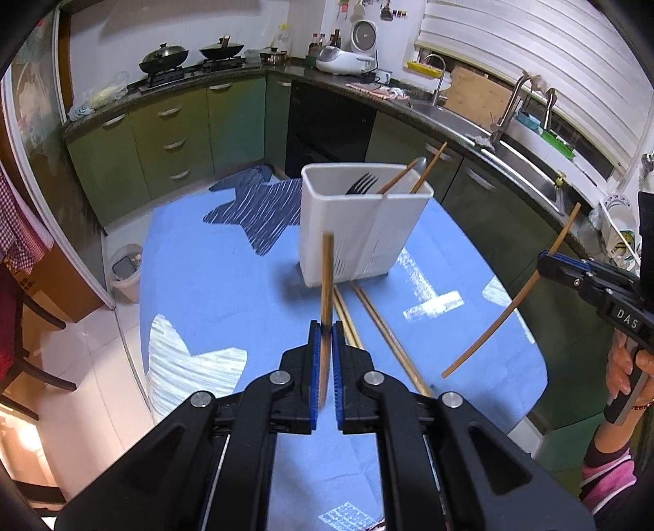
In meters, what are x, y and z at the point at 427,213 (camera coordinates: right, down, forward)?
(0.222, -0.117, 0.503)

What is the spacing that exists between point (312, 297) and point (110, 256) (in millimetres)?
1527

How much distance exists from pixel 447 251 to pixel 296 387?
0.440 meters

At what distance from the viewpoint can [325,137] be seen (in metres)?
1.169

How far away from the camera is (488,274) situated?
419 millimetres

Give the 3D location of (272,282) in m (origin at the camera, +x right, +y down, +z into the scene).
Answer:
(-0.075, 0.021, 0.349)

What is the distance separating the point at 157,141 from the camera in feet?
3.543

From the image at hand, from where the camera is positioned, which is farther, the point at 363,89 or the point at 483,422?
the point at 363,89

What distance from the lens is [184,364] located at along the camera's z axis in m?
0.256

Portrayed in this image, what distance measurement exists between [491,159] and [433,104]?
1.949 feet

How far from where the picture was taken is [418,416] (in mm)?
60

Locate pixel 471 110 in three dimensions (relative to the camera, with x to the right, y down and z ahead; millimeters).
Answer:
(744, -793, 928)

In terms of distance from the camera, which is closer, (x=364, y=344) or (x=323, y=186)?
(x=323, y=186)

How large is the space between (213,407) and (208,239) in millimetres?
366

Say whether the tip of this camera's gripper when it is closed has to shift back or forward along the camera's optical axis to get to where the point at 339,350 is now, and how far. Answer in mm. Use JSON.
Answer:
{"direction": "back", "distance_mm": 34}

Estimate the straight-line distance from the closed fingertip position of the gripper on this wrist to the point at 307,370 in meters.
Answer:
0.046

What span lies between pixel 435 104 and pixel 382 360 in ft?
4.232

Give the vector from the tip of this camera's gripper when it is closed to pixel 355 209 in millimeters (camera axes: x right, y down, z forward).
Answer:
(30, -92, 113)

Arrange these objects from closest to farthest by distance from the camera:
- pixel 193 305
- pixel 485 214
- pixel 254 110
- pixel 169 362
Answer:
1. pixel 169 362
2. pixel 193 305
3. pixel 485 214
4. pixel 254 110

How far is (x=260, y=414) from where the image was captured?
0.206 feet

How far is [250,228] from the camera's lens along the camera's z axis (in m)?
0.408

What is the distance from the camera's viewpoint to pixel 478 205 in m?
0.740

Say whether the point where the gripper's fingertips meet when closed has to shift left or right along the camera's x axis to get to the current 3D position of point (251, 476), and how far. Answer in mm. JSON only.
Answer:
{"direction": "left", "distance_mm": 17}

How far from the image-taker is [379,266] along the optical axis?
354 mm

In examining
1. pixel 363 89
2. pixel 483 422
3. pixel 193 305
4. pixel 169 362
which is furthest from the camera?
pixel 363 89

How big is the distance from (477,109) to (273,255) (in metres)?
1.267
